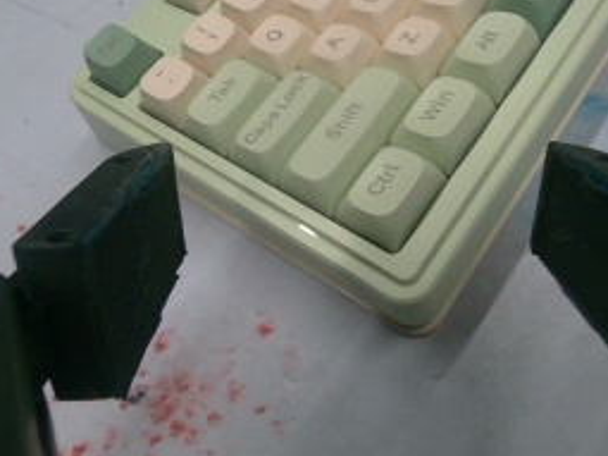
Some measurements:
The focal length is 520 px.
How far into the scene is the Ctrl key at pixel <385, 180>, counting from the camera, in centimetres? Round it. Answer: 12
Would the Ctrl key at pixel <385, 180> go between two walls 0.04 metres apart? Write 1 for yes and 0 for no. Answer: 1
